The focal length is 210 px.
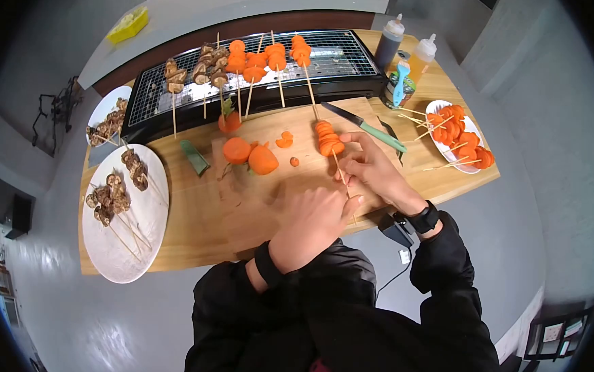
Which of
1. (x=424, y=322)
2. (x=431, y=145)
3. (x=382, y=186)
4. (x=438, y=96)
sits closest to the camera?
(x=382, y=186)

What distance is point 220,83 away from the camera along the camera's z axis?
356 mm

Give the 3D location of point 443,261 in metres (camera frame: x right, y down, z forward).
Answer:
(0.227, 0.116, 0.250)

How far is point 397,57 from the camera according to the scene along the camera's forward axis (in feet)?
1.687

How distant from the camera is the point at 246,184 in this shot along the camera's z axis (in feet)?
1.141

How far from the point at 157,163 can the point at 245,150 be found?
198mm

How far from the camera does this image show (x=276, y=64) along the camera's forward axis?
1.184 feet

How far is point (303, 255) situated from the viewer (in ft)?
0.771

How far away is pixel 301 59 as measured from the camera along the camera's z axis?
1.192 feet

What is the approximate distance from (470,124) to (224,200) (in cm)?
60.1

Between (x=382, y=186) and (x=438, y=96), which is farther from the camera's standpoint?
(x=438, y=96)

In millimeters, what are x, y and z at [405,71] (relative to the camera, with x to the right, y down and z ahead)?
(243, -260, 374)

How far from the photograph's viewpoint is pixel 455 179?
14.87 inches

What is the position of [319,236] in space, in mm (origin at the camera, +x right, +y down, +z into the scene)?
(26, 59, 238)

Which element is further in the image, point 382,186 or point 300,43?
point 300,43

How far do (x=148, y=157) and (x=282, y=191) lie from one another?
30.1 cm

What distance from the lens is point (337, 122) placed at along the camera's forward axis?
0.394 m

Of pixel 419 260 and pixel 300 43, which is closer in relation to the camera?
pixel 419 260

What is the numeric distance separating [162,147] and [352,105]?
0.432 meters

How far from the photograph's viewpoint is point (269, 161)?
1.103ft

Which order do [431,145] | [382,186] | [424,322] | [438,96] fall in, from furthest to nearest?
[438,96] → [431,145] → [424,322] → [382,186]

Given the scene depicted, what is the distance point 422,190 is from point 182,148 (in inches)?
20.27

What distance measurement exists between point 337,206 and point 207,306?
224 mm
